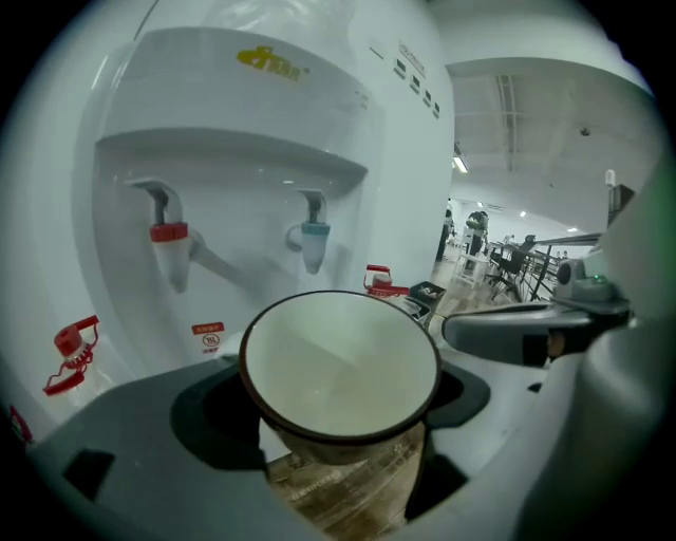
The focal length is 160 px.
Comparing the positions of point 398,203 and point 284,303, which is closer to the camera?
point 284,303

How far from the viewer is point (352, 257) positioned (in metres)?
0.204

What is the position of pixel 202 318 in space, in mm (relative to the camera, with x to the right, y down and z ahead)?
(-141, 50, 132)

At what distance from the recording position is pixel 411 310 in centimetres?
52.4

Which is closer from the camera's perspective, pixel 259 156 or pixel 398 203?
pixel 259 156

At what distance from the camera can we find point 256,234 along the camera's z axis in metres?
0.136

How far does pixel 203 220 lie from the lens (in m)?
0.101

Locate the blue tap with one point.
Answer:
(314,239)

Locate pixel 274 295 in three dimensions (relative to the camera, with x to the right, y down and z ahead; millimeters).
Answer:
(-75, 29, 177)

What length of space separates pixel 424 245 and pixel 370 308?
1.027 metres

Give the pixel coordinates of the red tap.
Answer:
(169, 241)

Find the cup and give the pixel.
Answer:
(338, 364)

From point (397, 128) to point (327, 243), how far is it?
684mm

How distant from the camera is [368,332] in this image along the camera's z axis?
0.320 feet

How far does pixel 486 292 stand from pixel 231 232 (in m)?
2.925

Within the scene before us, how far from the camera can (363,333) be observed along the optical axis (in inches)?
3.83

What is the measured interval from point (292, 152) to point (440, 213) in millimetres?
1224

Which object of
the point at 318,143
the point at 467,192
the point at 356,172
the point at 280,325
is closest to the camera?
the point at 280,325

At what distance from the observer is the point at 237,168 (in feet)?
0.326

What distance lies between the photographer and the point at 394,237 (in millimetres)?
711
